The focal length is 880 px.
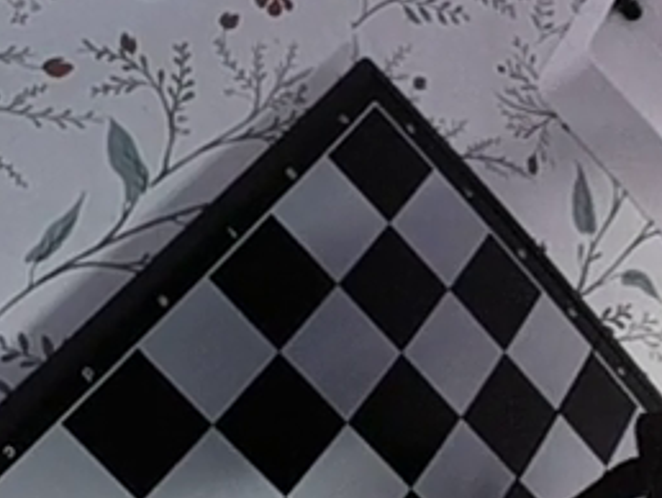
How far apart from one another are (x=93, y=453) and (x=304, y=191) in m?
0.109

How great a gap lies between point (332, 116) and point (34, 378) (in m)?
0.136

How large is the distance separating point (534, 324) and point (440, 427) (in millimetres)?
59

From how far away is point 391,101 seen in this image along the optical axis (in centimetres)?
31.7

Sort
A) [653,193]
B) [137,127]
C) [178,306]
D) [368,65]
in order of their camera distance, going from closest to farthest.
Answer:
[178,306], [137,127], [368,65], [653,193]

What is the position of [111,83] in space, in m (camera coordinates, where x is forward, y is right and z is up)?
(0.282, -0.073, 0.055)

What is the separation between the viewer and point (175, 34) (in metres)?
0.299

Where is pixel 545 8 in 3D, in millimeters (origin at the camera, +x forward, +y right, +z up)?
(401, 104, 112)

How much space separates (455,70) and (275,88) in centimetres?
8.6

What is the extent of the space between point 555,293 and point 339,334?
9.7 cm

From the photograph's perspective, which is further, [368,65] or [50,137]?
[368,65]

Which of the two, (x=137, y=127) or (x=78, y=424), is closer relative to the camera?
(x=78, y=424)

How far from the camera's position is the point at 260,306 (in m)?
0.268

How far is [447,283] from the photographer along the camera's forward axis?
0.305 metres

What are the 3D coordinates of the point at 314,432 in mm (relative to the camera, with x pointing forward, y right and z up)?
(265, -4, -56)

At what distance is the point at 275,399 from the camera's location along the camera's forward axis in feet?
0.859

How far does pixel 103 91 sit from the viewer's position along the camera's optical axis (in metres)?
0.280

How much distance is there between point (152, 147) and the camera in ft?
0.930

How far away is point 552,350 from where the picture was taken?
0.320 metres

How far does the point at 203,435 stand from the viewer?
24.8 cm

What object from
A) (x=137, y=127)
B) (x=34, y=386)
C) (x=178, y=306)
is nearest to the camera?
(x=34, y=386)

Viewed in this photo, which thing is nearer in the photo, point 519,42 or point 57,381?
point 57,381
